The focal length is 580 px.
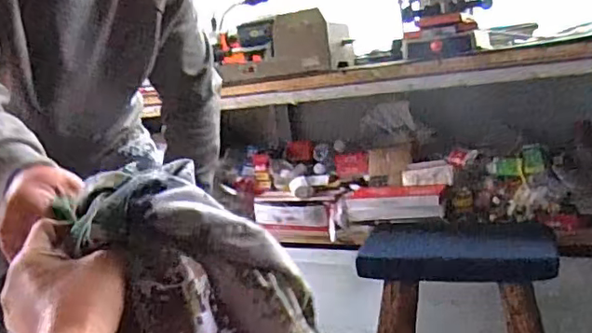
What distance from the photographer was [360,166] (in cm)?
144.5

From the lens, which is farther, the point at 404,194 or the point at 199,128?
the point at 404,194

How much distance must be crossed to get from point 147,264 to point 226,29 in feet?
3.309

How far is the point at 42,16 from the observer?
2.628 feet

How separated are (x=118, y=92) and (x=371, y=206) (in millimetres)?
634

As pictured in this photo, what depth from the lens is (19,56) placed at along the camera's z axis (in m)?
0.798

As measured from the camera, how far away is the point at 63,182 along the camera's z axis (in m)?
0.524

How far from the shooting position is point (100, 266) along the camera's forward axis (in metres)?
0.396

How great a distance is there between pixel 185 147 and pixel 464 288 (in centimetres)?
66.7

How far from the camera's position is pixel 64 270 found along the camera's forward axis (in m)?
0.385

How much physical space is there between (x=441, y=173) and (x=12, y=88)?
87.9cm

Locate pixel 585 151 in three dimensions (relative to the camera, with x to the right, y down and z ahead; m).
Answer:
(0.563, -0.029, 1.121)

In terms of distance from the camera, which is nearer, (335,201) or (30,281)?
(30,281)

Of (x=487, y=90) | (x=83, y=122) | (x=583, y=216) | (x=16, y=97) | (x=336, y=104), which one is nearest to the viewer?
(x=16, y=97)

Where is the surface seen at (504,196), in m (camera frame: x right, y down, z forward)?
(0.447, 0.064, 1.236)

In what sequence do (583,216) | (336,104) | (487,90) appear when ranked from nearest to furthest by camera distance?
1. (583,216)
2. (487,90)
3. (336,104)

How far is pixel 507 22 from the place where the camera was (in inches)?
50.35

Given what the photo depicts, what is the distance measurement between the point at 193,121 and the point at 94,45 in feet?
0.654

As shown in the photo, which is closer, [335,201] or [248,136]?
[335,201]

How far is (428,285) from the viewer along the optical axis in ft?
4.191

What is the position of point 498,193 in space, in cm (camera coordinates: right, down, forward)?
(43.8, 5.8, 124.5)

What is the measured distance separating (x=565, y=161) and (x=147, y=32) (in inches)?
32.87

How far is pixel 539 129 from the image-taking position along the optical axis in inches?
47.18
